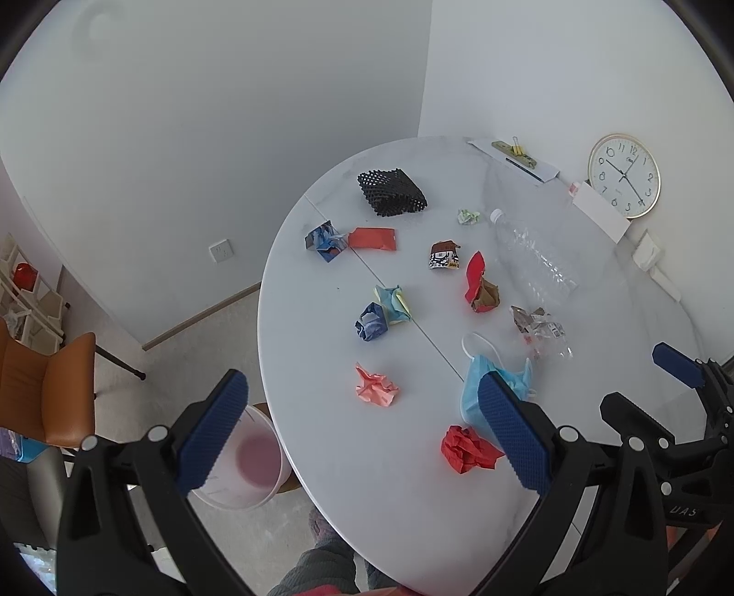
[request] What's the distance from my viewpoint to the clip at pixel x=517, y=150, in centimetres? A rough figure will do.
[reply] Estimated at 75 centimetres.
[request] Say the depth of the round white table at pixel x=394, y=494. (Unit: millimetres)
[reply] Somewhere near 272 millimetres.
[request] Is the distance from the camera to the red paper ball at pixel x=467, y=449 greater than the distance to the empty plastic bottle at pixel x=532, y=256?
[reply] no
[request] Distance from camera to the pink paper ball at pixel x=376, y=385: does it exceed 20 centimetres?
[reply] yes
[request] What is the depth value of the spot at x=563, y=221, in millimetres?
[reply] 583 millimetres.
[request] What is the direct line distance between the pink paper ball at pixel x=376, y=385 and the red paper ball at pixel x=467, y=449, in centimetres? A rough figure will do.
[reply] They're about 14 centimetres apart.
